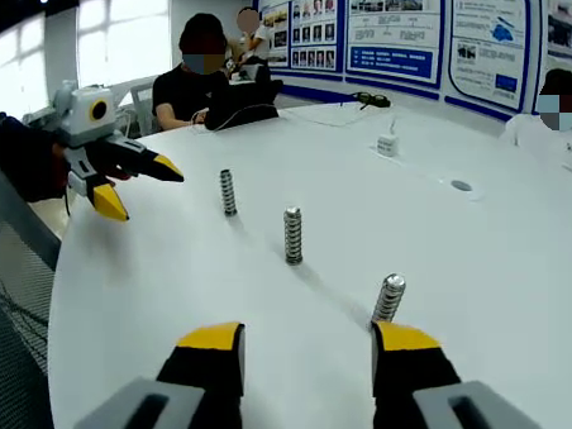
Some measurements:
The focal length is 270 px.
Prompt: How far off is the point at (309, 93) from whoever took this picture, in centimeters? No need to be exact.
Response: about 336 centimeters

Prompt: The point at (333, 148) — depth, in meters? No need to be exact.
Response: about 0.52 meters

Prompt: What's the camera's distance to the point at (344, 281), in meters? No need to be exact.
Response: about 0.23 meters

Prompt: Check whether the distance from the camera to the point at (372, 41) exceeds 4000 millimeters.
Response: no

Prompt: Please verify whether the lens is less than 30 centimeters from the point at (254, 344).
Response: yes

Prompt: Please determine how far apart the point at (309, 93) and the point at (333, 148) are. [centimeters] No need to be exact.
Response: about 322 centimeters

